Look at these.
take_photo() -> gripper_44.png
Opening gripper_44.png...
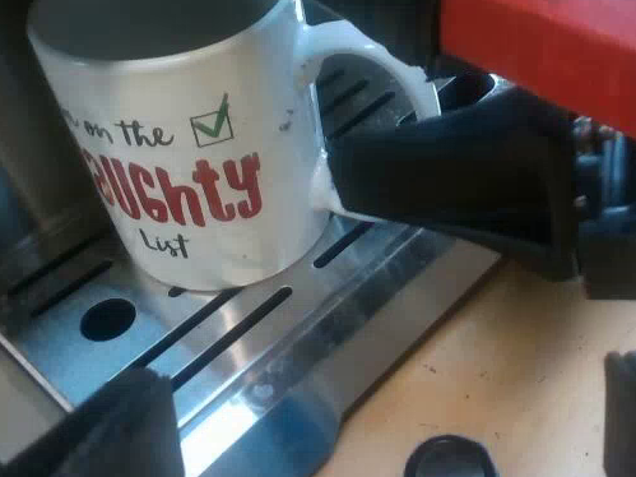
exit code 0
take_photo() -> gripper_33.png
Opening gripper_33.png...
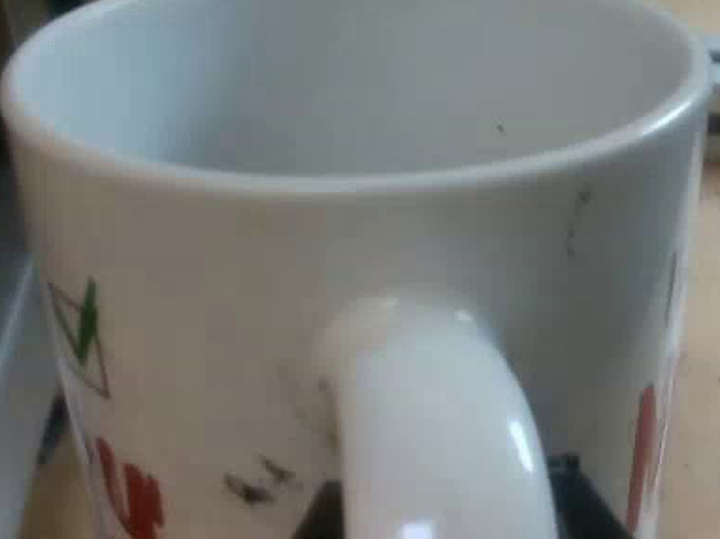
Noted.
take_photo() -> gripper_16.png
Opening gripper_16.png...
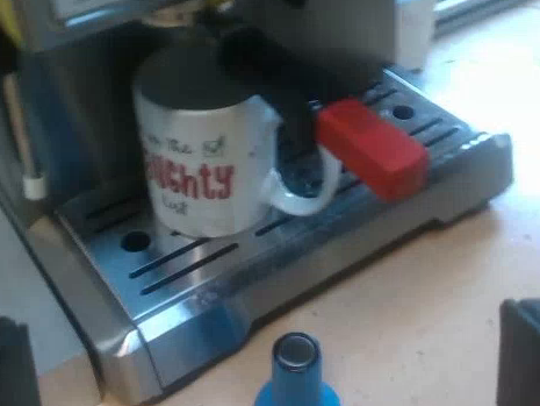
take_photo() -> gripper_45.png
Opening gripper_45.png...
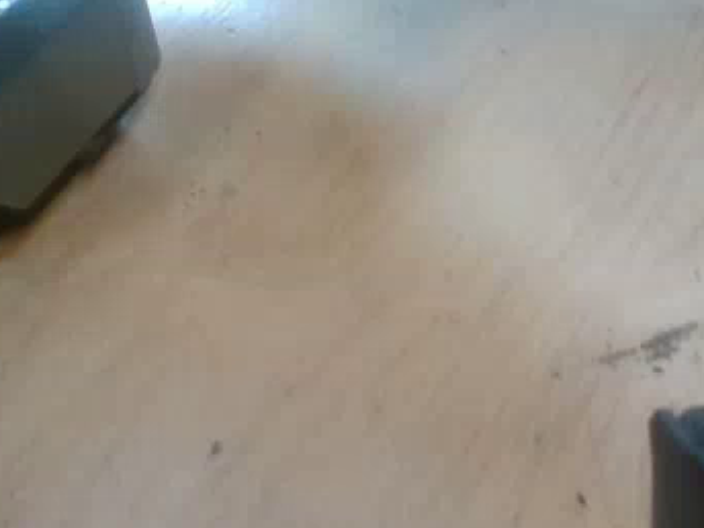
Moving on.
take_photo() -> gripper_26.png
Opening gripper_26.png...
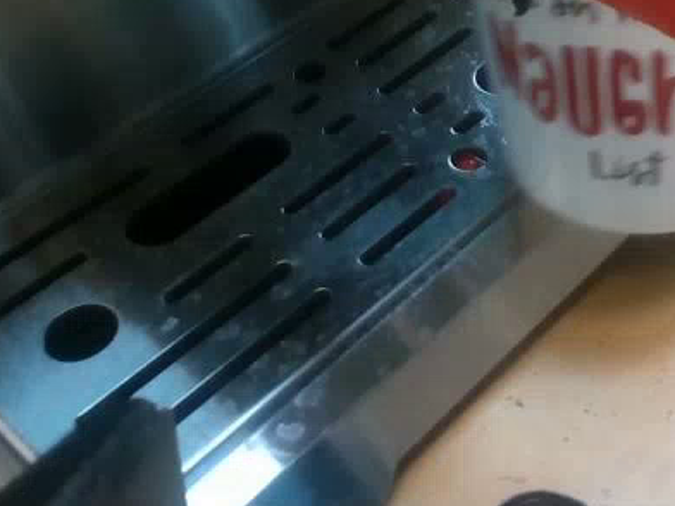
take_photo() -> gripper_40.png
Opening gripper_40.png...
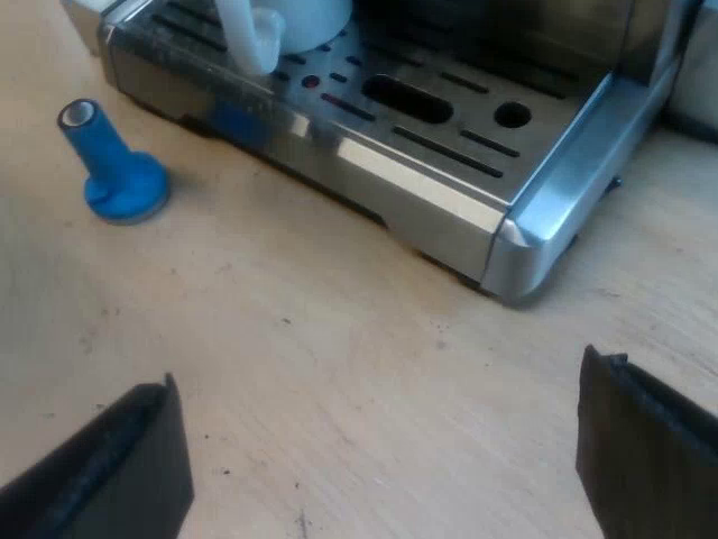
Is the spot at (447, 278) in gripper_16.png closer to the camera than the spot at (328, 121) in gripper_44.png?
nope
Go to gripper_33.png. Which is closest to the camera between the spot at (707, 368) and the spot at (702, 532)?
the spot at (702, 532)
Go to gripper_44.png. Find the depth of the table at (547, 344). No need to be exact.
30 centimeters
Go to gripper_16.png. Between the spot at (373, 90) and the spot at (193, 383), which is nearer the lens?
the spot at (193, 383)
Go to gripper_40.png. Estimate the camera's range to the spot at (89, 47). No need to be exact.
51 centimeters
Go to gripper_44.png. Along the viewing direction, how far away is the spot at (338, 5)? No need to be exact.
15 centimeters
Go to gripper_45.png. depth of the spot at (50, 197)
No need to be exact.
33 centimeters
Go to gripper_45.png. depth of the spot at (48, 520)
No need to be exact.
26 centimeters
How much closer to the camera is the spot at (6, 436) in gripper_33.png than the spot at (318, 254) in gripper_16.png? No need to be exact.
20 centimeters
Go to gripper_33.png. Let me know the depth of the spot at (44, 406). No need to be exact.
25 centimeters
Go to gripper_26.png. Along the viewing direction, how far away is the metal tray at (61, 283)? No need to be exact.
28 centimeters
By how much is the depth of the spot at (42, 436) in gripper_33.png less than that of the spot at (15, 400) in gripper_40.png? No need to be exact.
12 centimeters
